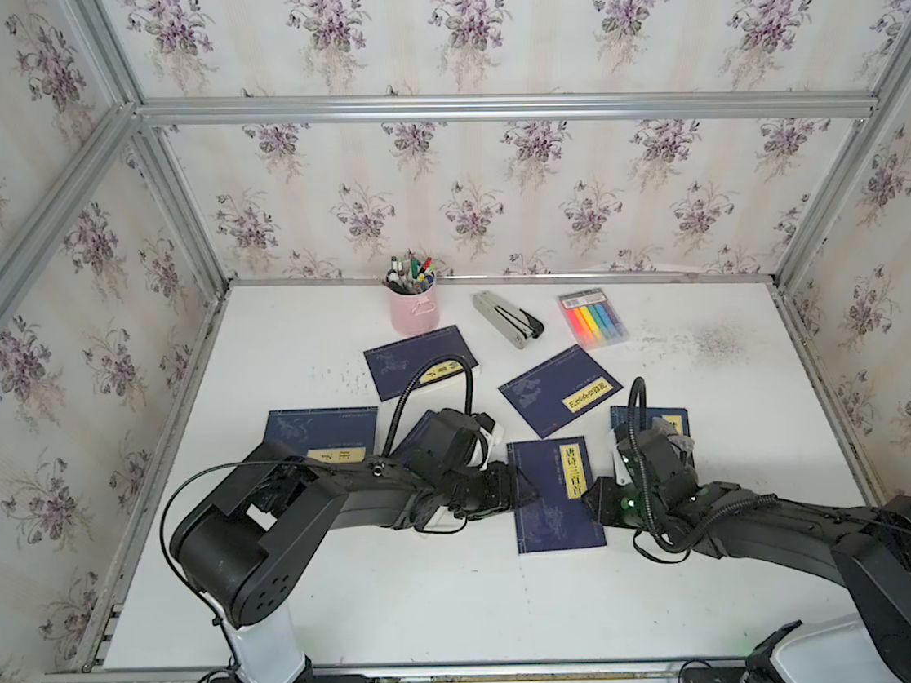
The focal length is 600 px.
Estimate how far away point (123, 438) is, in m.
0.966
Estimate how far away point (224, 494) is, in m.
0.504
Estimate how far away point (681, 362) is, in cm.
111.5
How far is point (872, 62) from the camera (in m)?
0.940
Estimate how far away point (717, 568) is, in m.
0.862
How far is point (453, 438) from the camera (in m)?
0.746
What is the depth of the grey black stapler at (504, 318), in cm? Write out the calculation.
Real size ≈ 15.5 cm
Endpoints: (471, 300), (538, 337)
Size in the image = √((538 - 471)² + (337 - 300)²) = 77 px
Distance = focal length × real size / size in the image = 600 × 15.5 / 77 = 120.8 cm
